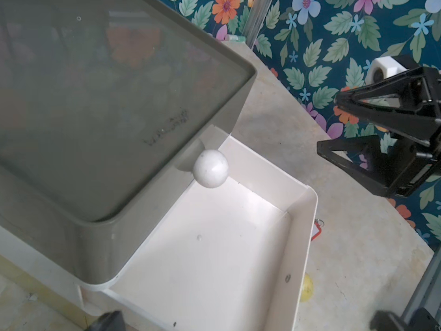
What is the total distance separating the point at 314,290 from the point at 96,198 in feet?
1.146

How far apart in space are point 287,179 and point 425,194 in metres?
0.468

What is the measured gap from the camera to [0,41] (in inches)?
6.94

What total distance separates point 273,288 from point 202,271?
8.0 cm

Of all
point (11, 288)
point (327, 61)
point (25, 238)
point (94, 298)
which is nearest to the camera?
point (25, 238)

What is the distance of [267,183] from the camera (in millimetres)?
318

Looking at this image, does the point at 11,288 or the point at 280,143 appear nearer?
the point at 11,288

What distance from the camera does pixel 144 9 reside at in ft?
0.845

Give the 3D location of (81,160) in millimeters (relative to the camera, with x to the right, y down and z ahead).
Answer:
(-68, -2, 143)

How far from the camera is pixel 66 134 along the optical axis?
151mm

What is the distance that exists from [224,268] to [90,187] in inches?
6.71

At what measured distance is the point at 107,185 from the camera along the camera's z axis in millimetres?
138

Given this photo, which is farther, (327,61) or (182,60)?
(327,61)

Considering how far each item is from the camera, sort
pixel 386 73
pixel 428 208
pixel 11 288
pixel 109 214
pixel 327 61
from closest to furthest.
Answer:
pixel 109 214
pixel 386 73
pixel 11 288
pixel 428 208
pixel 327 61

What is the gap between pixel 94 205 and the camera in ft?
0.425

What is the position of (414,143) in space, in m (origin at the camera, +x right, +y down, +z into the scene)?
(0.169, -0.018, 0.210)

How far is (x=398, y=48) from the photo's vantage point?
0.535 m

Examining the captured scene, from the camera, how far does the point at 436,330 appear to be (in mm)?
373

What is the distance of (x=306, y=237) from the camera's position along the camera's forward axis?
269mm

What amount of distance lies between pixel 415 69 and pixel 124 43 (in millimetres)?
240

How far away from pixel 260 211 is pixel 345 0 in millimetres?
555

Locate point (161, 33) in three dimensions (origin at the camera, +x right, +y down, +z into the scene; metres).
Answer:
(-0.049, -0.107, 0.242)

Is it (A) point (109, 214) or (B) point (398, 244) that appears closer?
(A) point (109, 214)
